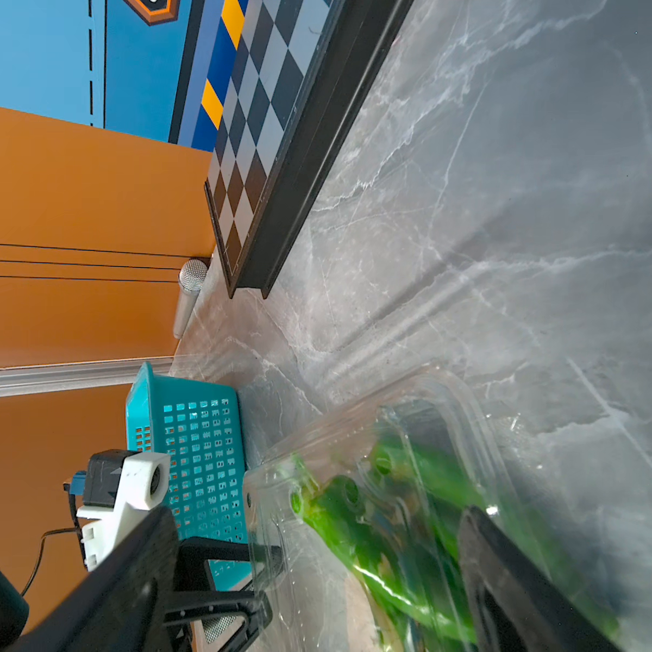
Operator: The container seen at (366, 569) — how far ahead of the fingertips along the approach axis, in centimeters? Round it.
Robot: 5 cm
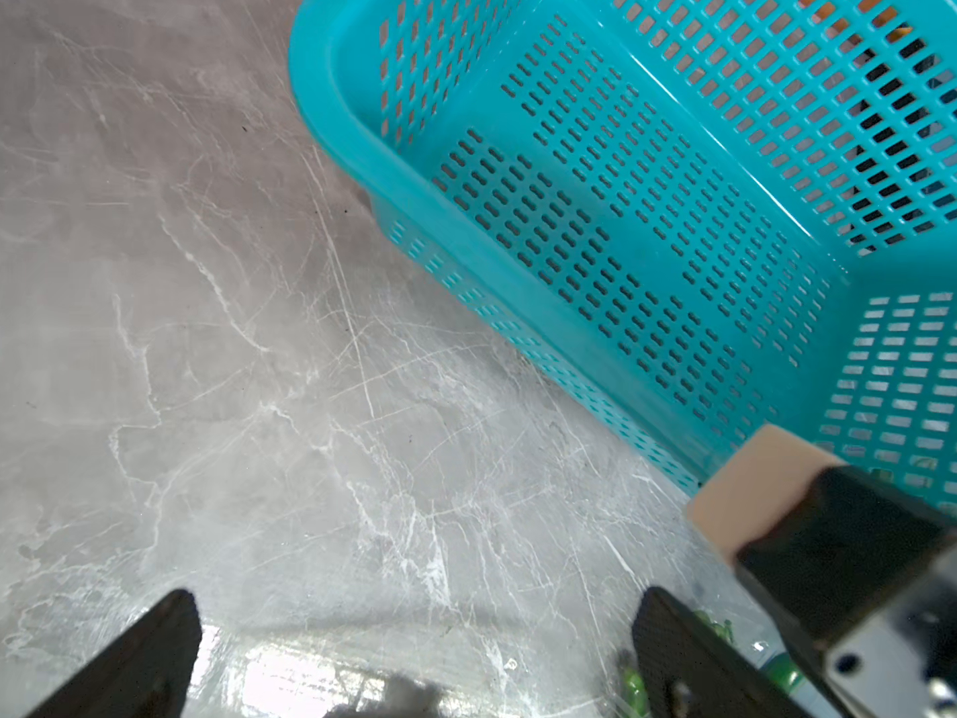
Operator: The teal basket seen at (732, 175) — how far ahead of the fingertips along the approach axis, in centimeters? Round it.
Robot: 27 cm
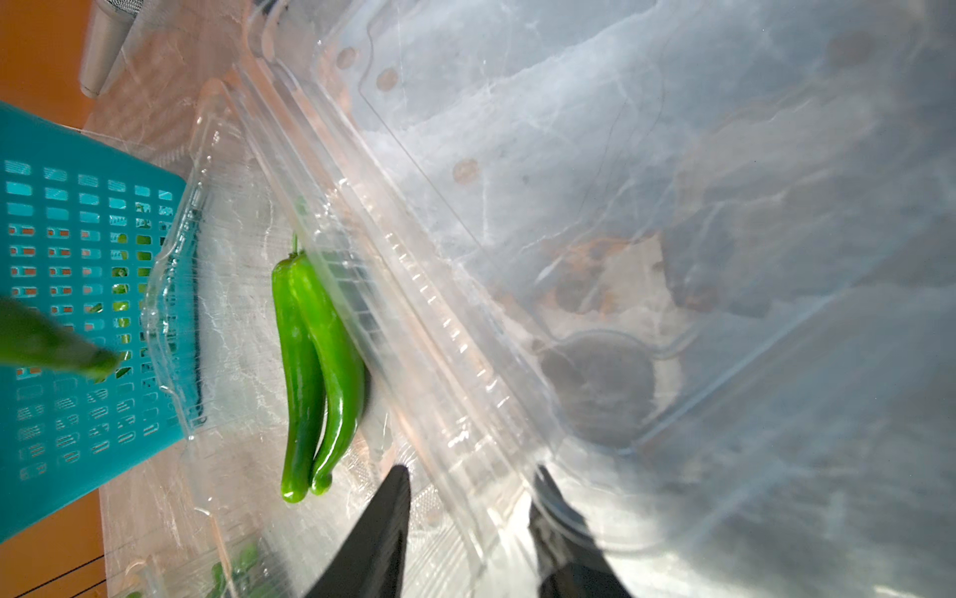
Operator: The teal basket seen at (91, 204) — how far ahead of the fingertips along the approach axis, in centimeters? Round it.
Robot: 15 cm
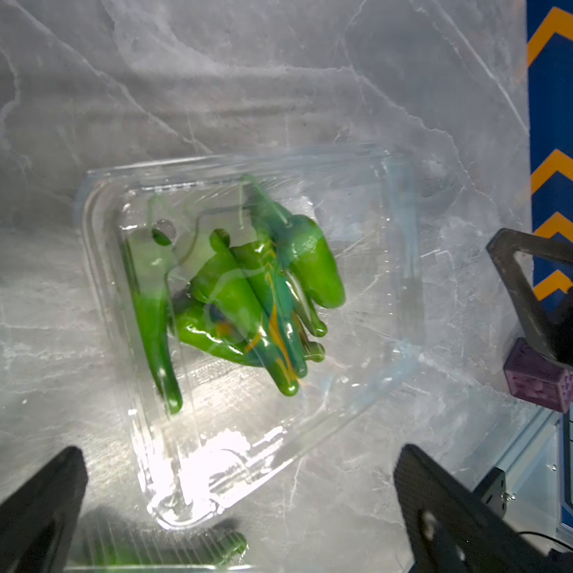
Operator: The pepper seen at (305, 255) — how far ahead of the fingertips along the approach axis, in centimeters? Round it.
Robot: 8 cm
